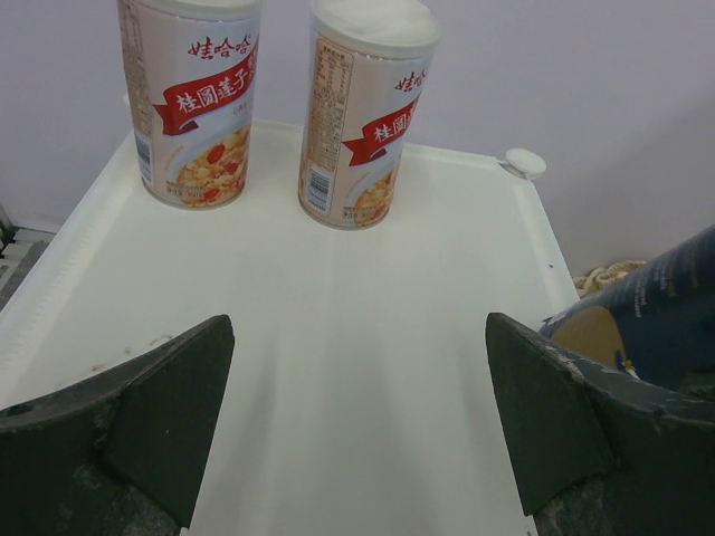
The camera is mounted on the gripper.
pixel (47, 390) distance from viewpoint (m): 0.18
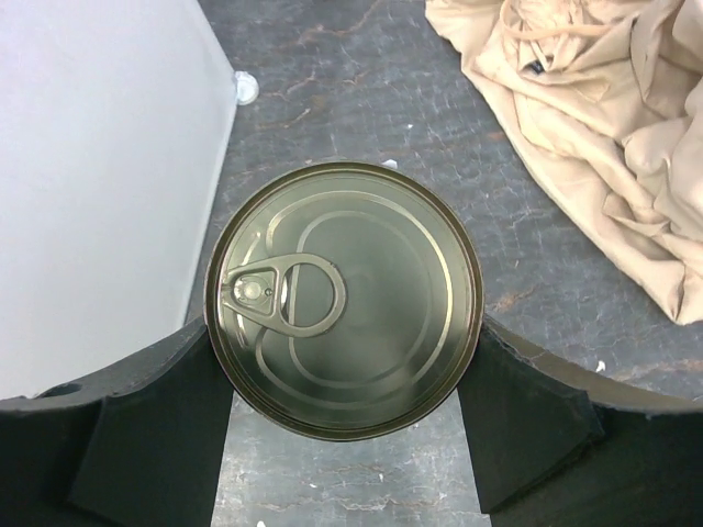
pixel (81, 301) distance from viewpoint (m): 0.27
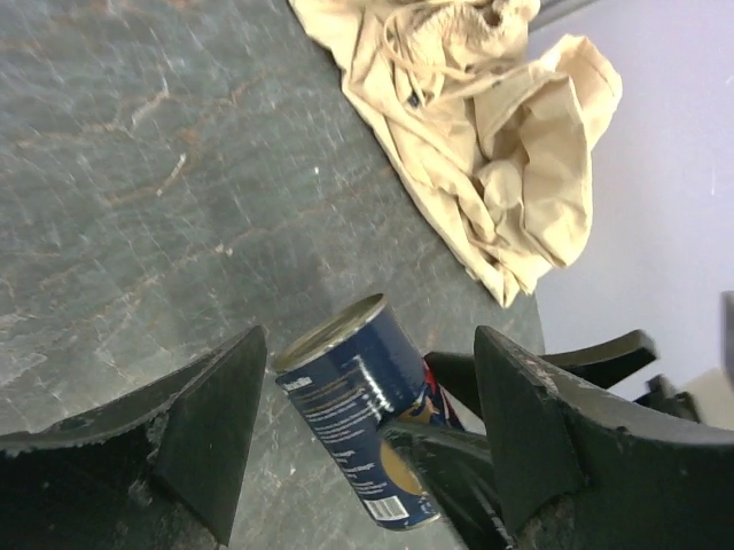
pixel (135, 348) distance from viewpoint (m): 0.25
